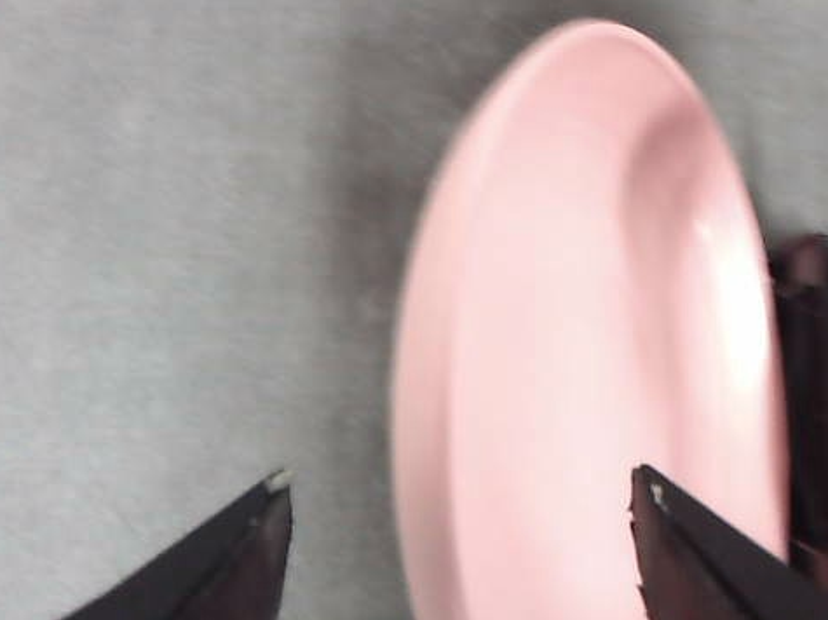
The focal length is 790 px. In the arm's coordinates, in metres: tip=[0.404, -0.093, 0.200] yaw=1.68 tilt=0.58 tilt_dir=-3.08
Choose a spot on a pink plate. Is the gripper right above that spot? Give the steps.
Pink plate: at (584, 330)
Where the gripper would land: (466, 490)
Error right in the image ≈ 0.039 m
Error up in the image ≈ 0.047 m
Image right, in the arm's axes = (cos(yaw), sin(yaw)) = (cos(1.68), sin(1.68)) = (-0.109, 0.994)
Image up, in the arm's axes = (-sin(yaw), cos(yaw)) = (-0.994, -0.109)
Move = error right × image right + error up × image up = 0.039 × (-0.109, 0.994) + 0.047 × (-0.994, -0.109) = (-0.051, 0.034) m
New position = tip + move = (0.404, -0.093) + (-0.051, 0.034) = (0.353, -0.059) m
Distance to move = √((-0.051)² + 0.034²) = 0.061 m
Lined up (within 0.02 m)? 0.061 ≥ 0.02, so no
